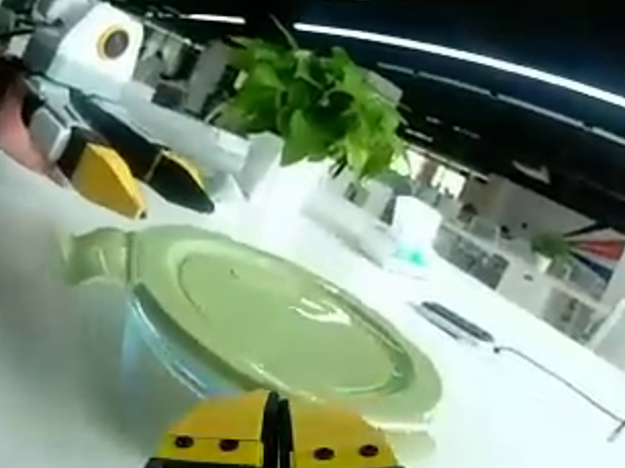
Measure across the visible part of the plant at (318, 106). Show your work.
Real size ≈ 28.4 cm
Edges: (237, 90), (399, 123)
Size in the image = √((399 − 237)² + (123 − 90)²) = 165 px
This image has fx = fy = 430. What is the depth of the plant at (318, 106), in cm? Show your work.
Depth = focal length × real size ÷ size in the image = 430 × 28.4 ÷ 165 = 74.0 cm
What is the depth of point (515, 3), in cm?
297.9
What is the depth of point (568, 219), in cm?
451.4
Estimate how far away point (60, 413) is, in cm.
15.7
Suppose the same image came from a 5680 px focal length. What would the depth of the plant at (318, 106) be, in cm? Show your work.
Depth = focal length × real size ÷ size in the image = 5680 × 28.4 ÷ 165 = 977.6 cm
